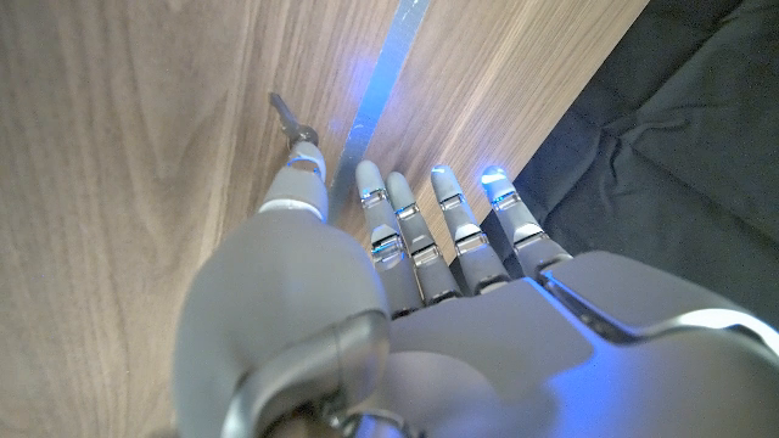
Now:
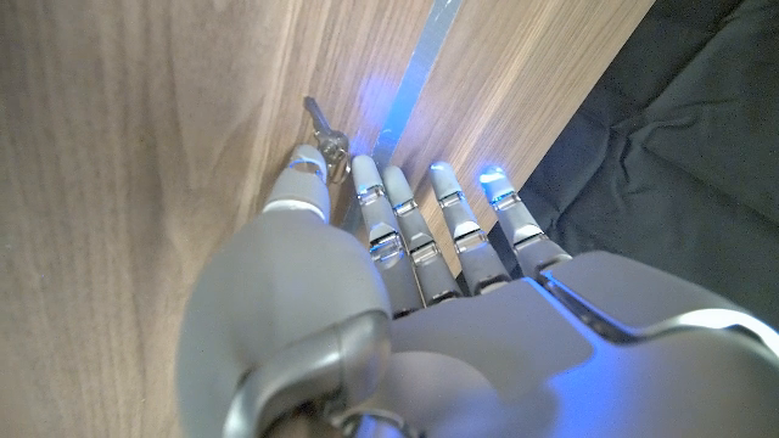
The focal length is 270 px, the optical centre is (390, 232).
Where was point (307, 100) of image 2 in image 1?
[272, 96]
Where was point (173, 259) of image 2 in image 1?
[147, 243]
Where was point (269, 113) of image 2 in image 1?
[234, 108]
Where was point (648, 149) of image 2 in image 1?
[637, 150]
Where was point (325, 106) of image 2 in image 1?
[291, 102]
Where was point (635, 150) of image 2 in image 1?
[625, 151]
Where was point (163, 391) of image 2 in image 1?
[147, 364]
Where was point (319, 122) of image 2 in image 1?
[286, 117]
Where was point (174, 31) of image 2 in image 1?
[132, 30]
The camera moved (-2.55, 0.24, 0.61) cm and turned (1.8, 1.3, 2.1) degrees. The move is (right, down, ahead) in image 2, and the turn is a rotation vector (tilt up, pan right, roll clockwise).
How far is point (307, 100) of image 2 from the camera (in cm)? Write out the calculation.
Match in image 1: (272, 96)
Lens distortion: small, but non-square pixels can throw off triangulation
Depth by eye ≈ 13.4 cm
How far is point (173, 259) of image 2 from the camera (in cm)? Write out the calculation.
Match in image 1: (147, 243)
Lens distortion: small
With the camera's turn undone = (147, 243) rotated by (-1.8, -1.3, -2.1) degrees = (136, 261)
Disparity in x = 136 − 173 = -37 px
Pixels from centre = 136 − 390 = -254 px
Depth = (focal length × move right − pixels from centre × move ahead) ÷ disparity = (270 × (-2.55) − (-254) × 0.61) ÷ (-37) = (-688.5 − (-154.94)) ÷ (-37) = -533.56 ÷ (-37) = 14.4 cm
